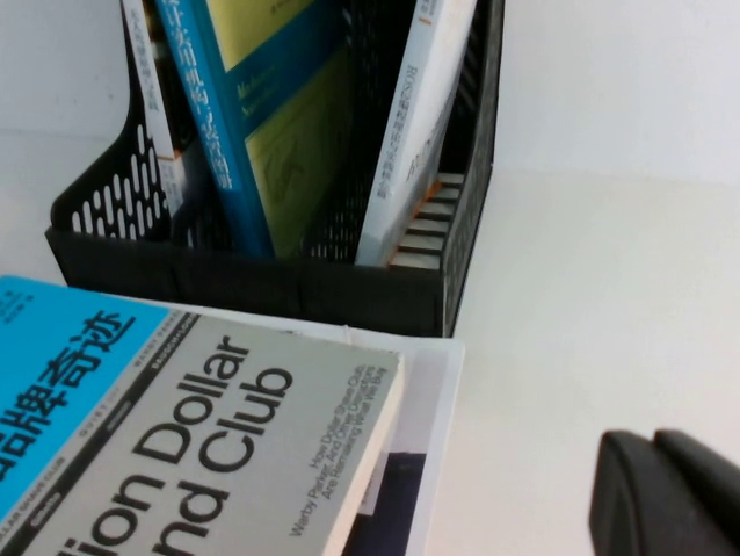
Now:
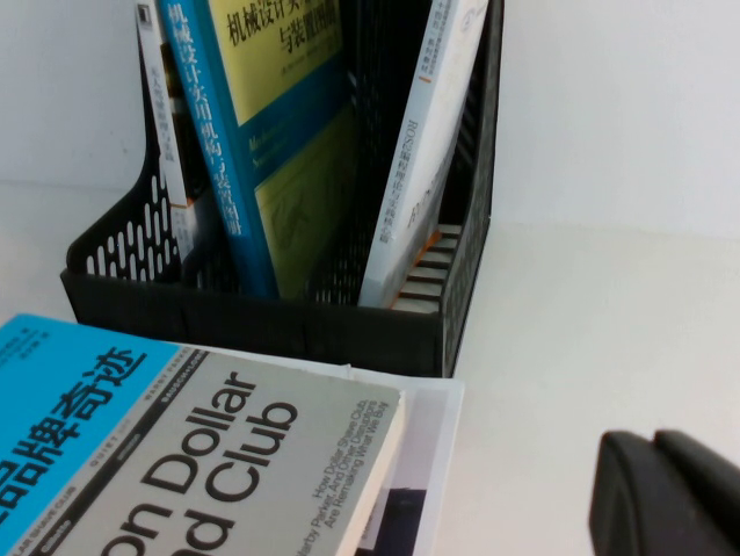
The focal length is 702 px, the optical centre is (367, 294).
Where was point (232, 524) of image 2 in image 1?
[227, 495]
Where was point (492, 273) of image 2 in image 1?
[494, 224]
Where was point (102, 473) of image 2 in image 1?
[92, 443]
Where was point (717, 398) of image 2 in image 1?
[724, 353]
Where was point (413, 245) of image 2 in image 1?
[412, 197]
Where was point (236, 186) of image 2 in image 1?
[225, 137]
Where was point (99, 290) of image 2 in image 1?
[85, 249]
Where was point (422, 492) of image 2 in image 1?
[422, 456]
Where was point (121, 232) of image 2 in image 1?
[107, 186]
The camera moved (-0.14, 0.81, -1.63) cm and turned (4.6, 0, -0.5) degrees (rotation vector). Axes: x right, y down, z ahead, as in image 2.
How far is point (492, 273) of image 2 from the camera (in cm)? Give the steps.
In image 1: (494, 224)
Lens distortion: small
With the camera's turn undone = (494, 224) rotated by (-4.6, 0, 0.5) degrees = (494, 282)
Parallax in y = 282 - 273 = 9 px, too small to triangulate
Estimated depth ≈ 58.7 cm
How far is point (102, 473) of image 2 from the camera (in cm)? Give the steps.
In image 1: (92, 443)
Lens distortion: small
With the camera's turn undone = (92, 443) rotated by (-4.6, 0, 0.5) degrees = (85, 501)
Parallax in y = 501 - 473 = 28 px
Pixels from centre = 501 - 294 = 207 px
Depth = (focal length * move down - pixels from centre * move ahead) / parallax = (702 * 0.81 - 207 * (-1.63)) / 28 = (568.62 - (-337.41)) / 28 = 906.03 / 28 = 32.4 cm
